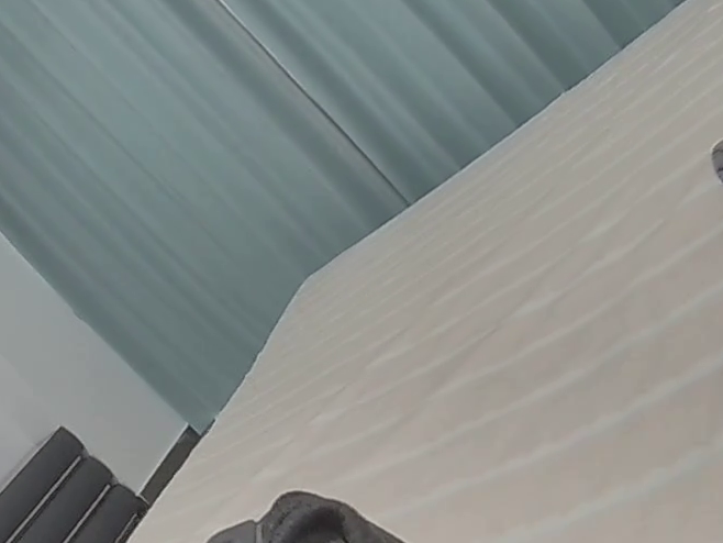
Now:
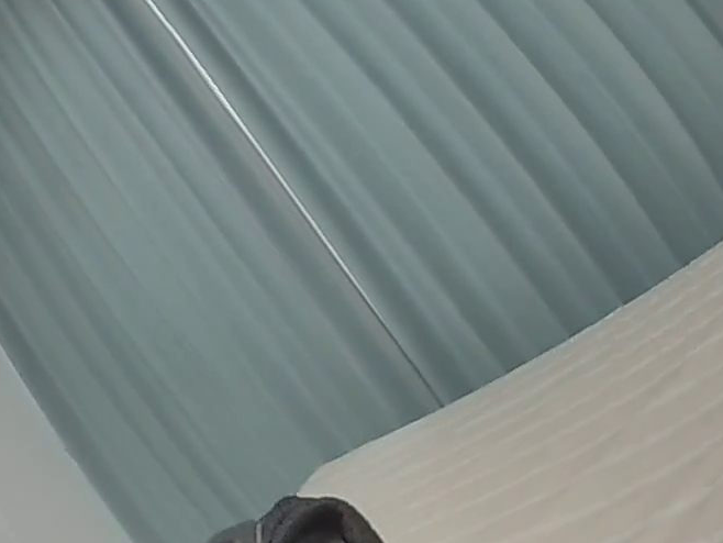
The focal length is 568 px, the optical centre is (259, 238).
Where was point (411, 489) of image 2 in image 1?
[380, 274]
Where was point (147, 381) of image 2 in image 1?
[138, 232]
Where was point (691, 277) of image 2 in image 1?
[624, 58]
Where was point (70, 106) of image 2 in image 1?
out of view
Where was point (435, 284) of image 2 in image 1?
[393, 96]
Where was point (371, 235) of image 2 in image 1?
[328, 57]
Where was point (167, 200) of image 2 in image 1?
[129, 54]
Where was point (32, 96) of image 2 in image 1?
out of view
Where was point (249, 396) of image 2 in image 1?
[235, 228]
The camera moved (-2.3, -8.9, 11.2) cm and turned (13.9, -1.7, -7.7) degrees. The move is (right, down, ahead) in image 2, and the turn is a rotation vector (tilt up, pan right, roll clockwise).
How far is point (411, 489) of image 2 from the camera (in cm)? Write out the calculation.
Match in image 1: (380, 274)
Lens distortion: too large to triangulate
Depth ≈ 100.9 cm
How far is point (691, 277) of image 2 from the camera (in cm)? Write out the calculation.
Match in image 1: (624, 58)
Lens distortion: too large to triangulate
Depth ≈ 95.3 cm
